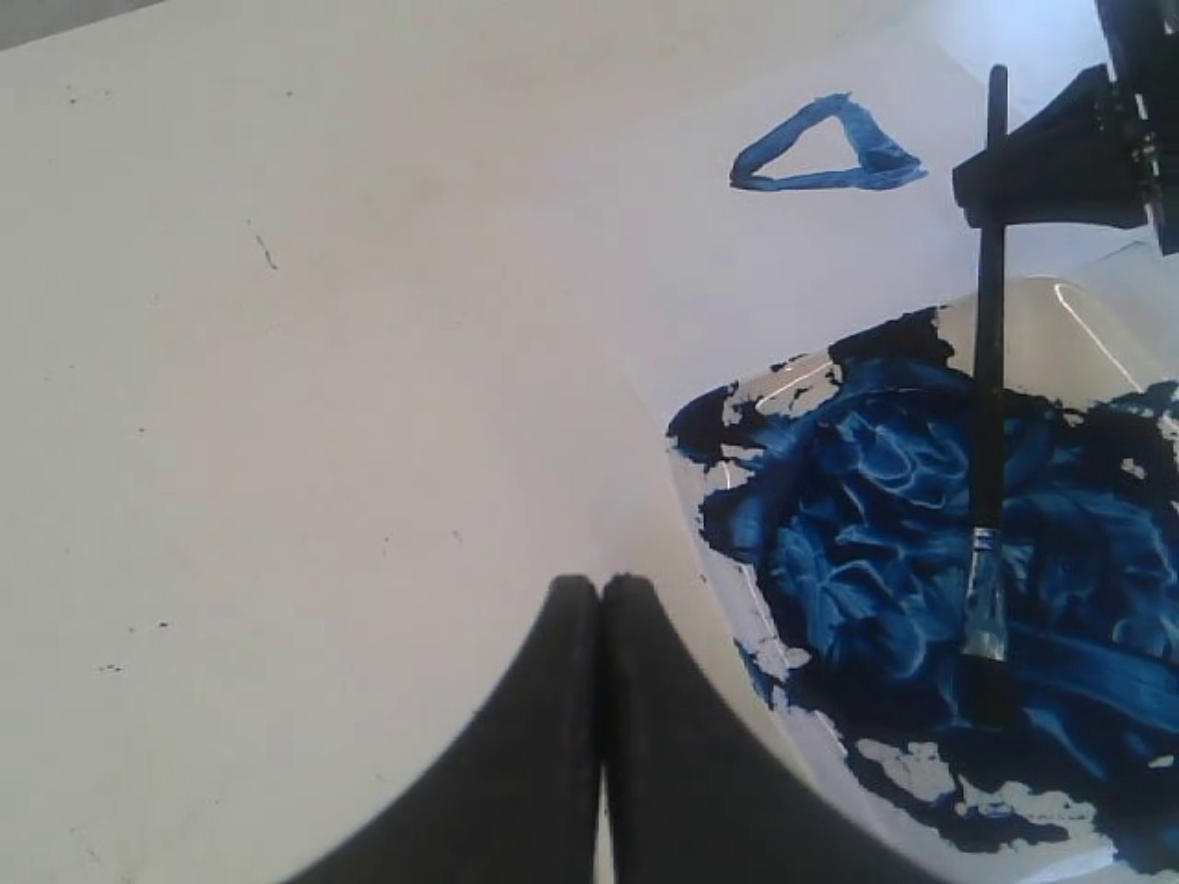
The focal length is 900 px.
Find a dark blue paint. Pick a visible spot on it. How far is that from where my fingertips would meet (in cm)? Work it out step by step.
Where the fingertips would meet: at (599, 642), depth ≈ 12.0 cm
Dark blue paint: at (850, 520), depth ≈ 38.4 cm
Ahead = object depth - fingertip depth = 38.4 - 12.0 = 26.4 cm
Right of the fingertips ≈ 11.0 cm
Down from the fingertips ≈ 1.8 cm
Straight-line distance = √(ahead² + right² + down²) = √(26.4² + 11.0² + 1.8²) = 28.7 cm
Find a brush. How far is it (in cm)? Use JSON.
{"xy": [988, 691], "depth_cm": 34.3}
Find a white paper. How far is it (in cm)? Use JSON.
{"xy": [706, 280], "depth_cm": 47.2}
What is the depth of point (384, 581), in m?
0.38
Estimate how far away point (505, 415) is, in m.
0.43
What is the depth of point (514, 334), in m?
0.45
